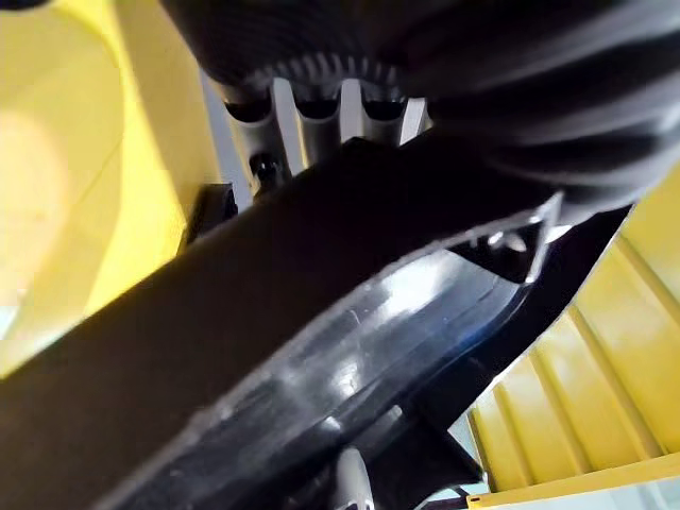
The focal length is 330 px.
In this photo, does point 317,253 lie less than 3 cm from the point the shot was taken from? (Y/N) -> N
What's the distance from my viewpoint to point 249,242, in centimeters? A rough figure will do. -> 6 cm
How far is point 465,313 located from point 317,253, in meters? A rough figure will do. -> 0.14 m
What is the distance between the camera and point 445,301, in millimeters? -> 168 mm
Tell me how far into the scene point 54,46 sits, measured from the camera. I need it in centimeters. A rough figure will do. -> 15 cm
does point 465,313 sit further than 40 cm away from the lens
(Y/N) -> N
